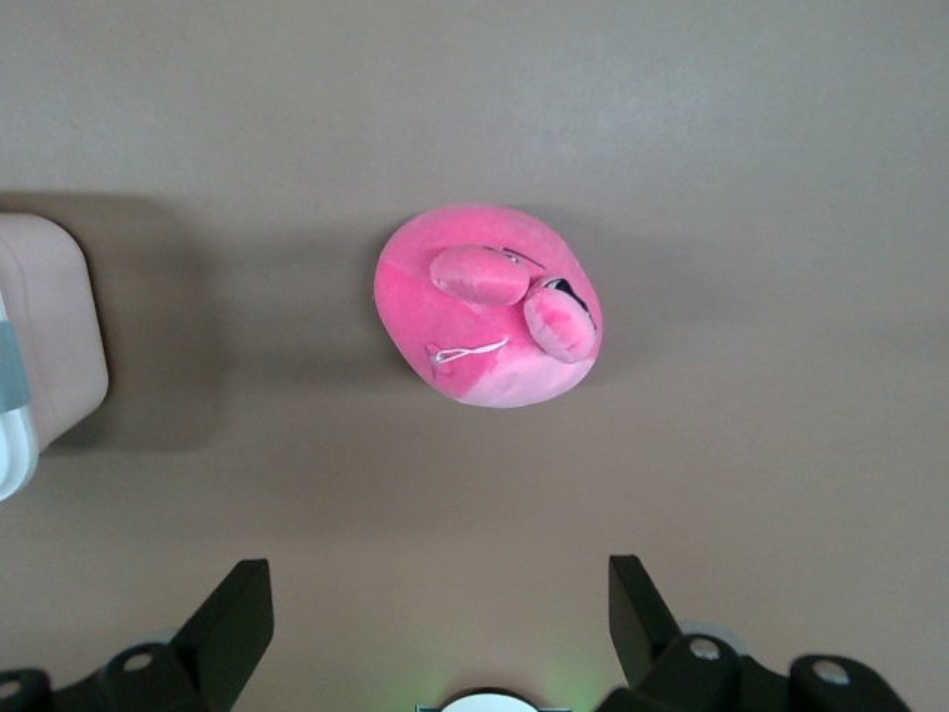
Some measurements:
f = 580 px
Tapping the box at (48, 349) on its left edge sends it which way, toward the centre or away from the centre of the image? toward the centre
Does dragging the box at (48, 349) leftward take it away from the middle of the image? yes
